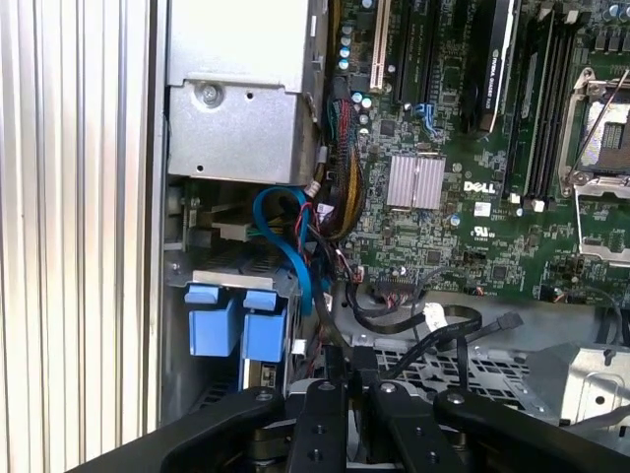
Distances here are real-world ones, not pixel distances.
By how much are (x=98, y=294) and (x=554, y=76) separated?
45.0 cm

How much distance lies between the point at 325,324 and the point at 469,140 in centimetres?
19.5

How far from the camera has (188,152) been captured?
7.55 inches

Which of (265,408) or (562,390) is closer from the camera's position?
(265,408)

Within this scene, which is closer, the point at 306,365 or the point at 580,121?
the point at 306,365

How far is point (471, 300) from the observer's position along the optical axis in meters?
0.35

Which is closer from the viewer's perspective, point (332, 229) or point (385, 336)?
point (332, 229)

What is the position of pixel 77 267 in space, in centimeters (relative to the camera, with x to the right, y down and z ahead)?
(-23.7, 2.6, 38.2)

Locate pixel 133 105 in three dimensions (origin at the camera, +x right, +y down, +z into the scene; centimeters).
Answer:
(-16.9, -12.6, 35.9)

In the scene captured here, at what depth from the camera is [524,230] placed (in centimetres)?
32.7

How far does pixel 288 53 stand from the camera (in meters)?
0.18

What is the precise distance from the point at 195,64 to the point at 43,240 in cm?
30.1

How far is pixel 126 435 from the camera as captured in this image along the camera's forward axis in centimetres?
40.8

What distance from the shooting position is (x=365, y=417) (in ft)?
0.38

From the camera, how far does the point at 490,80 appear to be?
0.25 meters

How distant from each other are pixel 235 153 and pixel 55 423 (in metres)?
0.40

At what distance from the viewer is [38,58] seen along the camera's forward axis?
0.36m
